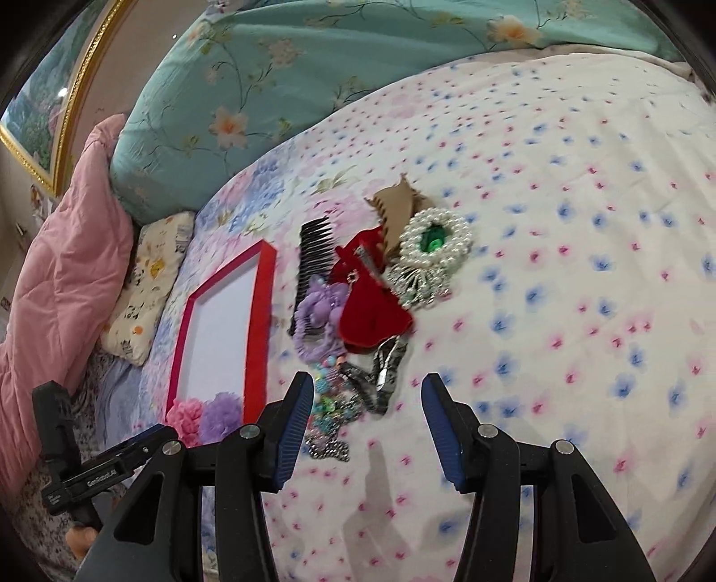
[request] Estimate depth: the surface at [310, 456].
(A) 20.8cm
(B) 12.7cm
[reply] (A) 20.8cm
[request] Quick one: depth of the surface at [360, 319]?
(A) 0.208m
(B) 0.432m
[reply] (A) 0.208m
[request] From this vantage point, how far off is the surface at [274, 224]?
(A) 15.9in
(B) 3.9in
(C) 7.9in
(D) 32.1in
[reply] (A) 15.9in
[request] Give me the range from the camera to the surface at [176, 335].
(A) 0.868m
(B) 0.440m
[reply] (B) 0.440m
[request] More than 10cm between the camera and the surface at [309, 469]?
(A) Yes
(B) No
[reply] (A) Yes
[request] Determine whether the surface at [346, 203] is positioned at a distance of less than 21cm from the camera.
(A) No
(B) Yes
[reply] (A) No
